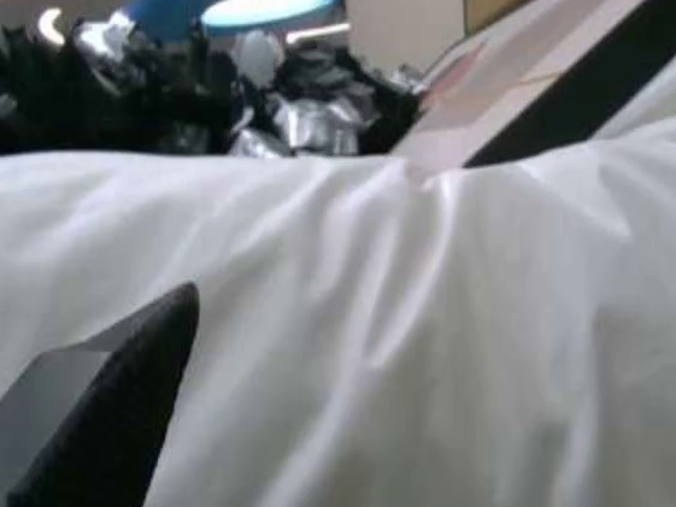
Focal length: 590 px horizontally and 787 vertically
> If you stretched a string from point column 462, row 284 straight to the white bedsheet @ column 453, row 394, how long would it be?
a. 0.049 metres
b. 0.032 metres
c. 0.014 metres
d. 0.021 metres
b
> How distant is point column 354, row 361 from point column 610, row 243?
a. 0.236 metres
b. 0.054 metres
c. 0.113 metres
c
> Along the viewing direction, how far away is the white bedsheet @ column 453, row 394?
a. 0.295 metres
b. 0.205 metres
b
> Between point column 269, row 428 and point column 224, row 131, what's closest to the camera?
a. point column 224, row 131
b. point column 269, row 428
b
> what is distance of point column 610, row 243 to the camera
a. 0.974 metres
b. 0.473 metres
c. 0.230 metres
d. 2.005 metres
c
